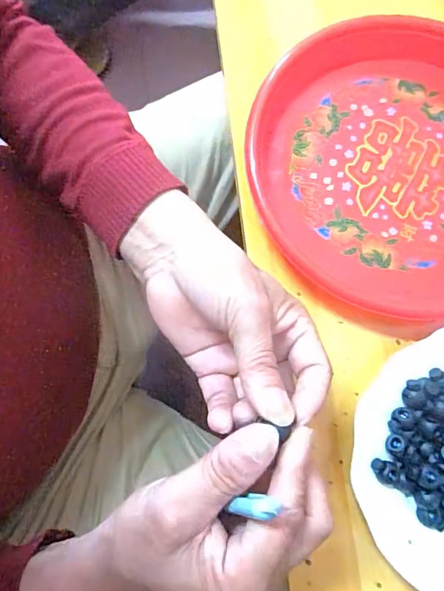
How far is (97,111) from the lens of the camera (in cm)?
29.6

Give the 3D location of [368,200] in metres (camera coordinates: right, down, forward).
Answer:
(0.120, -0.082, 0.368)

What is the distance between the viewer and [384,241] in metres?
0.364

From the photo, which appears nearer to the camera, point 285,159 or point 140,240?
point 140,240

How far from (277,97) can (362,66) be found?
0.089 m

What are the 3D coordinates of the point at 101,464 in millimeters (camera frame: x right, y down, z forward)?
(-115, 157, 414)

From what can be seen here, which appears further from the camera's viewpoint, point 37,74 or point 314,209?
point 314,209

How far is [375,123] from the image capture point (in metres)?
0.381

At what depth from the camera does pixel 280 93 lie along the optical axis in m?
0.375

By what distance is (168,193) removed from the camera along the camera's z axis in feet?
0.913

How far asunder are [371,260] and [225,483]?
225mm

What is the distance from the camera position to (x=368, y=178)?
14.59 inches

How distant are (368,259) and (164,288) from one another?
181mm

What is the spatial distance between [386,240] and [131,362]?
26.4 centimetres

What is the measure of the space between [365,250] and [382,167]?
0.245 feet

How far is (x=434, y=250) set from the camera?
0.365 m

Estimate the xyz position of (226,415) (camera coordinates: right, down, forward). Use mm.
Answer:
(1, 65, 245)

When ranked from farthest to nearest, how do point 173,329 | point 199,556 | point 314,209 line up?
point 314,209 → point 173,329 → point 199,556

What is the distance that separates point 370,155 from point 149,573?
0.341 metres

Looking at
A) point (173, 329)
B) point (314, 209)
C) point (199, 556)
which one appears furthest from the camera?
point (314, 209)

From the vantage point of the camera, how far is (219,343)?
0.928ft

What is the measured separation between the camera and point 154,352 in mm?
471

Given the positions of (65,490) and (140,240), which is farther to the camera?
(65,490)
